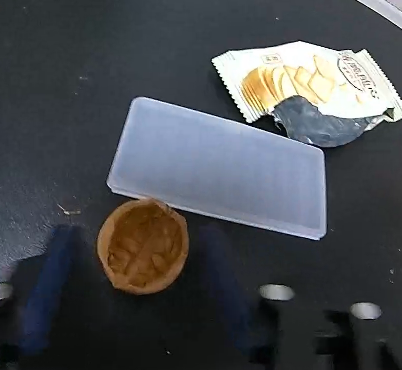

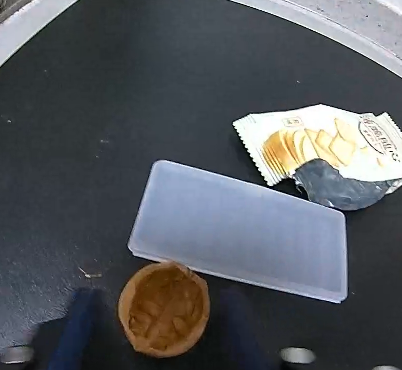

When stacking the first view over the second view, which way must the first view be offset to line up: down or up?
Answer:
Down.
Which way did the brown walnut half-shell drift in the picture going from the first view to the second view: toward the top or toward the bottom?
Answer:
Toward the bottom.
